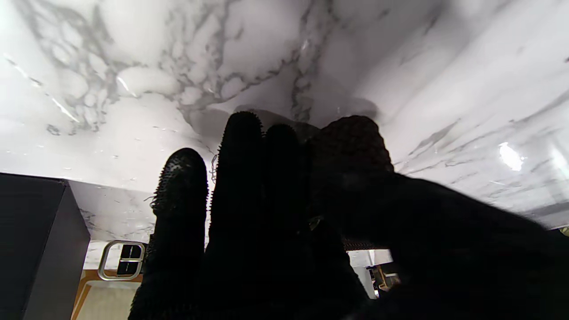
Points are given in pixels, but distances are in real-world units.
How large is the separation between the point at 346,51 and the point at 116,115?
101 millimetres

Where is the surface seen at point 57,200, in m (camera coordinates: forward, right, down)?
(0.144, -0.133, 0.022)

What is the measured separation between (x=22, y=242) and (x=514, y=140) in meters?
0.313

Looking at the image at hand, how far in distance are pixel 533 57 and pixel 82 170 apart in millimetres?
237

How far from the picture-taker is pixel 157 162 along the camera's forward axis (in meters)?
0.145

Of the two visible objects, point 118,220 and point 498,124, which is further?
point 118,220

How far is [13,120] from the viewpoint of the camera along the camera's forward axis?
10.4 centimetres

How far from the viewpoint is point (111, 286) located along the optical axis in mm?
540

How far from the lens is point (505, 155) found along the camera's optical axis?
0.622 feet

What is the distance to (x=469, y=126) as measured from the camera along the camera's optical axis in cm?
14.7

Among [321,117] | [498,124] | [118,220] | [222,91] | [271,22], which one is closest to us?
[271,22]

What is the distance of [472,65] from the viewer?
0.343 feet

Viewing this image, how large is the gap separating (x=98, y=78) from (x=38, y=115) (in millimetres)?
39

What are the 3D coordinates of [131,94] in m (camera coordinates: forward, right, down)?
(0.099, -0.060, -0.028)

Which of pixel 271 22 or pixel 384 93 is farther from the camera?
pixel 384 93

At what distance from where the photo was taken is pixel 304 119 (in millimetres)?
125

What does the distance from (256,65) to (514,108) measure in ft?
0.488

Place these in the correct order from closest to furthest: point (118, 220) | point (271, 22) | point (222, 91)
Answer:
point (271, 22) → point (222, 91) → point (118, 220)

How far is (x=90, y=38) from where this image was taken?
0.077 meters

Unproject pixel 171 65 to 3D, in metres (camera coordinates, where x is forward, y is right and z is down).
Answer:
(0.089, -0.039, -0.036)

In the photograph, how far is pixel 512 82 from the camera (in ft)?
0.383

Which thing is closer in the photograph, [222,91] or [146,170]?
[222,91]

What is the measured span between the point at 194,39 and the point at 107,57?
0.103 ft
